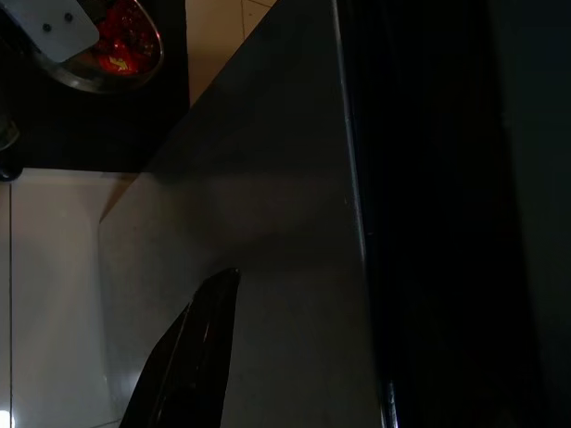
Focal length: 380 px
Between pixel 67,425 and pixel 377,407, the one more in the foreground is pixel 377,407.
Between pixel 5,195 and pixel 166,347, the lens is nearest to pixel 166,347.
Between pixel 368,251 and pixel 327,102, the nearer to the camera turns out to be pixel 368,251.
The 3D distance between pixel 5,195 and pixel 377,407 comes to 80 cm.
